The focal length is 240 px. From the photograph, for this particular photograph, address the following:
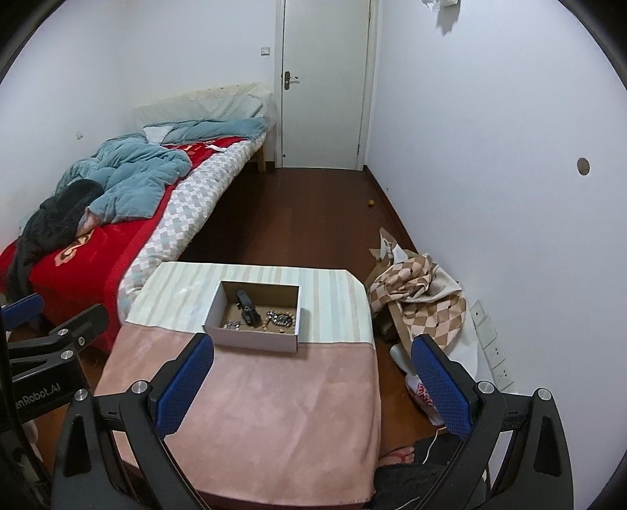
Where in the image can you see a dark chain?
(280, 318)

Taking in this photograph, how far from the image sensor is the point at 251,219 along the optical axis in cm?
161.2

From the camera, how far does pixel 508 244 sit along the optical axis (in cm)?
57.6

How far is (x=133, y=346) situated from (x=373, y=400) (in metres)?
0.521

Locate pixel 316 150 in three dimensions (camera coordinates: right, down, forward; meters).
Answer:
(0.045, -1.181, 2.274)

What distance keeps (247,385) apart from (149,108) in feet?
9.013

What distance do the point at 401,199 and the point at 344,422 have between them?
58.18 inches

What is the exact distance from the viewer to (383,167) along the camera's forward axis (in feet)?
5.985

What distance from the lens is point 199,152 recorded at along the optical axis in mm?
1308

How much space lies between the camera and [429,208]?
1.138 meters

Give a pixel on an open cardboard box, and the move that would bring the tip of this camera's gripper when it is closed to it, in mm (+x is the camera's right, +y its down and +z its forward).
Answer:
[255, 341], offset (-107, 104, 298)

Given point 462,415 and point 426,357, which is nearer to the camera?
point 462,415

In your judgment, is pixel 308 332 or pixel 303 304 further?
pixel 303 304

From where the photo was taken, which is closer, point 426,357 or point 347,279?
point 426,357

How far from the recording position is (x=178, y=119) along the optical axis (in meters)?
1.794

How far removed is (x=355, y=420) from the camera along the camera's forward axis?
1.154 feet

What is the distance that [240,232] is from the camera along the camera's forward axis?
1.493m

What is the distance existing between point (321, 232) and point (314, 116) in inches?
51.72

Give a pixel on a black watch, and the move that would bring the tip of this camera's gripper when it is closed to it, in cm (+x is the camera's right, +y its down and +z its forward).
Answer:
(247, 308), offset (-13.0, 4.8, 33.9)

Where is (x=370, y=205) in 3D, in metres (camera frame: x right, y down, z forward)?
(0.466, -0.481, 1.838)
